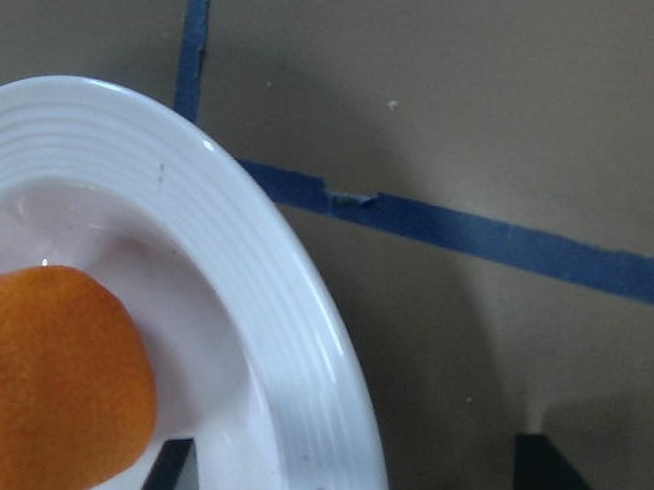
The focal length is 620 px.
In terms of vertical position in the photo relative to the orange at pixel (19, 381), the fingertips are further down.
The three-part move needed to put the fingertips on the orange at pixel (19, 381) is 9 cm left, 2 cm up and 0 cm back.
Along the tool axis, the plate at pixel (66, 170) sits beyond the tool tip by 3 cm.
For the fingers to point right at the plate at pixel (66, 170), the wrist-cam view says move up.
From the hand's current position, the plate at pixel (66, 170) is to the left.
